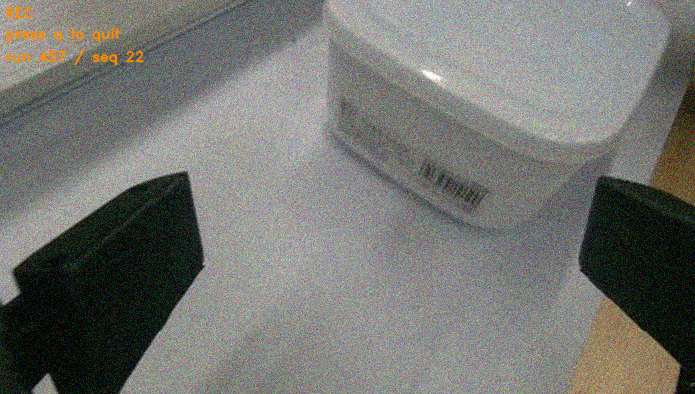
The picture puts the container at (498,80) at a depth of thirteen centimetres.
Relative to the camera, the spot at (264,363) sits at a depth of thirteen centimetres.
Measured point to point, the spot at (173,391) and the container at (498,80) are fourteen centimetres apart.
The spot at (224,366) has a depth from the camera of thirteen centimetres.
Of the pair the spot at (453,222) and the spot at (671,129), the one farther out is the spot at (671,129).
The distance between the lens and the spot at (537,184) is fourteen centimetres.
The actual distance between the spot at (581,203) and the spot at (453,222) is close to seven centimetres.
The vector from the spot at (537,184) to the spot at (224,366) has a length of twelve centimetres.
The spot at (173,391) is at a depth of twelve centimetres.
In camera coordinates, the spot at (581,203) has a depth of eighteen centimetres.
